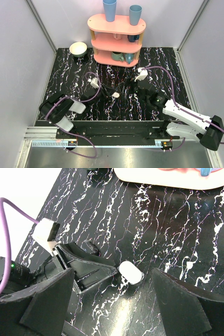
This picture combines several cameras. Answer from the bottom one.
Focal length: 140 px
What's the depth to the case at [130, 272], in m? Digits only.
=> 0.351
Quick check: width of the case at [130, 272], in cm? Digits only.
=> 4.1
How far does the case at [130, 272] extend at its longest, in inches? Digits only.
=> 2.7
